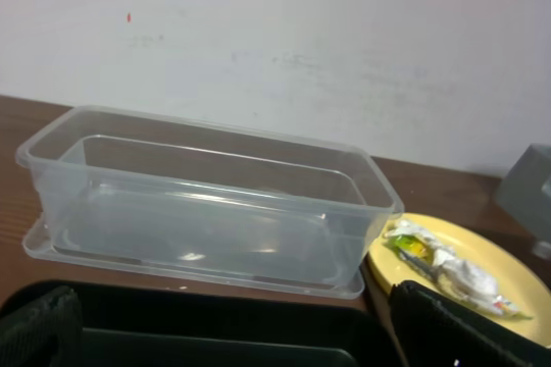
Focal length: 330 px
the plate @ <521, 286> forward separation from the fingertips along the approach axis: 193 mm
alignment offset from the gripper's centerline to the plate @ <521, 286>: right: 305 mm; down: 178 mm
